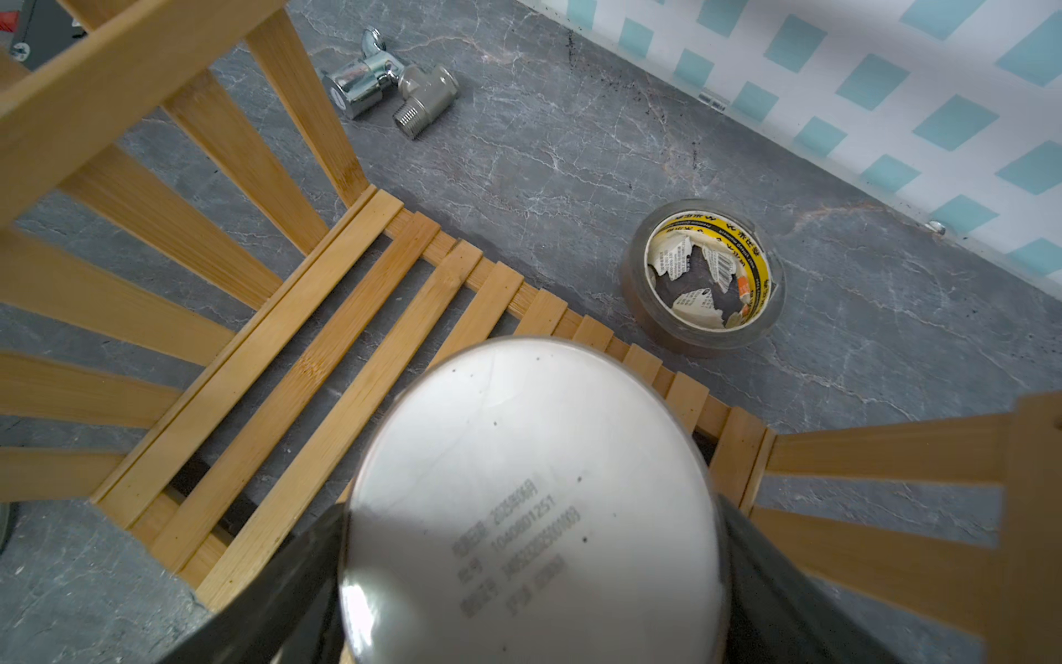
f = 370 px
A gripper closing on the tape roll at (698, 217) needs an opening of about 0.103 m.
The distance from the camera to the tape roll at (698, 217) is 0.258 m.
